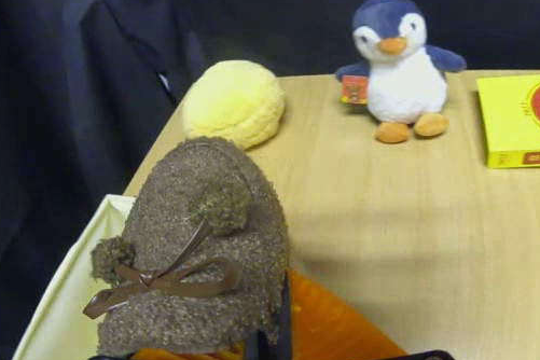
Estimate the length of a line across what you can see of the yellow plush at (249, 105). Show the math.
True size ≈ 15.3 cm
Edge pixels: (187, 93), (284, 113)
Size in pixels = √((284 - 187)² + (113 - 93)²) = 99 px
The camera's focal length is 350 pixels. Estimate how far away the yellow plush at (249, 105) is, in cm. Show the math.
Distance = focal length · true size / size in pixels = 350 · 15.3 / 99 = 54.1 cm
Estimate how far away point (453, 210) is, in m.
0.387
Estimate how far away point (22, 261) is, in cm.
59.9
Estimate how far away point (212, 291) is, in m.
0.108
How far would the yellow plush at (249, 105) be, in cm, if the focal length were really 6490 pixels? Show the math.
Distance = focal length · true size / size in pixels = 6490 · 15.3 / 99 = 1003.0 cm
